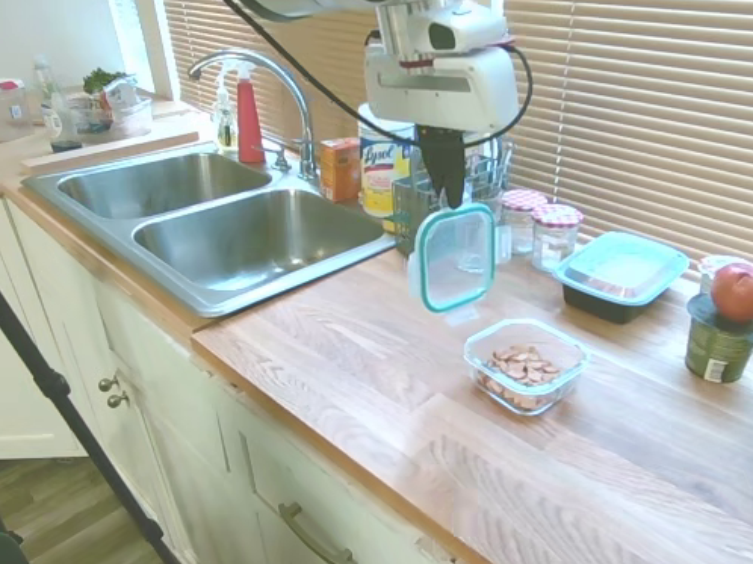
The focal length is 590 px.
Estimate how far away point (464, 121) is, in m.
0.59
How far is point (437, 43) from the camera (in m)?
0.55
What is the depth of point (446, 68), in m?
0.57
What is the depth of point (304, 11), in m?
0.53
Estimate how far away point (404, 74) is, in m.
0.63
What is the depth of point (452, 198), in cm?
67.7
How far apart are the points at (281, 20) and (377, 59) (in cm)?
11.2
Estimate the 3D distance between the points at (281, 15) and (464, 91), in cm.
18.5
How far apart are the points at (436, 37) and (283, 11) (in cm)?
14.1
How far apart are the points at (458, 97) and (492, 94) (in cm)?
4.4
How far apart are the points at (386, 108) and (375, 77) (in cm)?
3.4
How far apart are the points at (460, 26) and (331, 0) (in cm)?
11.5
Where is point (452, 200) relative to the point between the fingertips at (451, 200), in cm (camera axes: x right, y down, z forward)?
0.1, 0.2, -1.4
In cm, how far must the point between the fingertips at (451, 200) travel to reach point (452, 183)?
3.0
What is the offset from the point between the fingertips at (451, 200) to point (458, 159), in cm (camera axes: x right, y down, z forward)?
0.7, -3.9, -3.8
